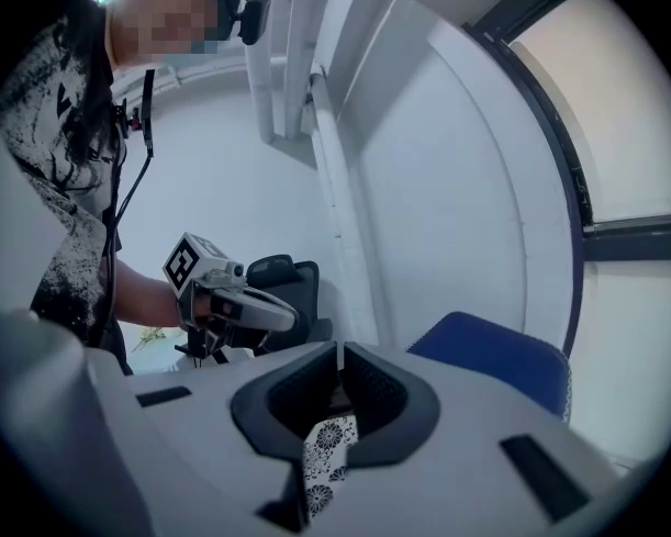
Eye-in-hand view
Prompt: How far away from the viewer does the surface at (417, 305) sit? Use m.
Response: 0.692 metres.

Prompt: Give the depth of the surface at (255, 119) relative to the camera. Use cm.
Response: 102.7 centimetres.

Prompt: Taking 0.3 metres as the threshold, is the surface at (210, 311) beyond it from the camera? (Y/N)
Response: N.

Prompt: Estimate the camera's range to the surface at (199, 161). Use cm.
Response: 94.2 centimetres.

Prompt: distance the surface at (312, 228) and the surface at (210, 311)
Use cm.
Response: 108.4 centimetres.

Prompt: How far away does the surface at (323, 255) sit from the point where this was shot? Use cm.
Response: 123.1 centimetres.

